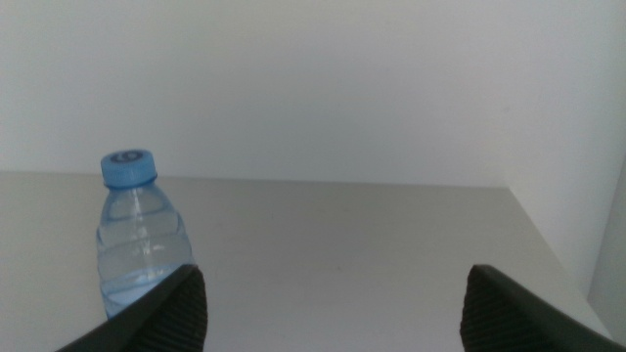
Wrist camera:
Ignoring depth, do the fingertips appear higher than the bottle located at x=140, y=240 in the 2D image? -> no
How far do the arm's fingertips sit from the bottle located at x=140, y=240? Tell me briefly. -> approx 8.4 inches
